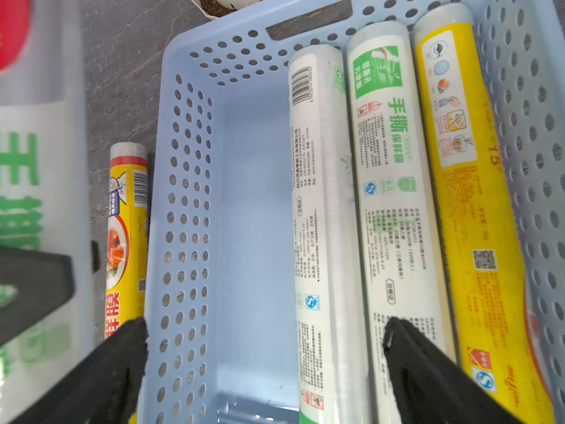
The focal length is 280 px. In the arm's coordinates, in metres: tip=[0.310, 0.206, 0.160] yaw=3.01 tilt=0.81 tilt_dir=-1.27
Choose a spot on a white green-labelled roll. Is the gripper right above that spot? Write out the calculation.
White green-labelled roll: at (331, 327)
Going straight down, the gripper lands at: (323, 301)
Error right in the picture ≈ 0.005 m
Error up in the picture ≈ -0.014 m
Picture right, in the arm's axes = (cos(yaw), sin(yaw)) = (cos(3.01), sin(3.01)) = (-0.991, 0.131)
Picture up, in the arm's axes = (-sin(yaw), cos(yaw)) = (-0.131, -0.991)
Move = error right * picture right + error up * picture up = 0.005 * (-0.991, 0.131) + (-0.014) * (-0.131, -0.991) = (-0.003, 0.015) m
New position = tip + move = (0.310, 0.206) + (-0.003, 0.015) = (0.307, 0.221) m
Length of the move = sqrt((-0.003)^2 + 0.015^2) = 0.015 m
Lined up (within 0.02 m)? 0.015 < 0.02, so yes
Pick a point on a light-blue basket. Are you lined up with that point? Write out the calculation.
Light-blue basket: at (221, 368)
Going straight down, the gripper lands at: (323, 301)
Error right in the picture ≈ -0.106 m
Error up in the picture ≈ -0.065 m
Picture right, in the arm's axes = (cos(yaw), sin(yaw)) = (cos(3.01), sin(3.01)) = (-0.991, 0.131)
Picture up, in the arm's axes = (-sin(yaw), cos(yaw)) = (-0.131, -0.991)
Move = error right * picture right + error up * picture up = -0.106 * (-0.991, 0.131) + (-0.065) * (-0.131, -0.991) = (0.114, 0.051) m
New position = tip + move = (0.310, 0.206) + (0.114, 0.051) = (0.424, 0.257) m
Length of the move = sqrt(0.114^2 + 0.051^2) = 0.125 m
Lined up (within 0.02 m)? 0.125 >= 0.02, so no
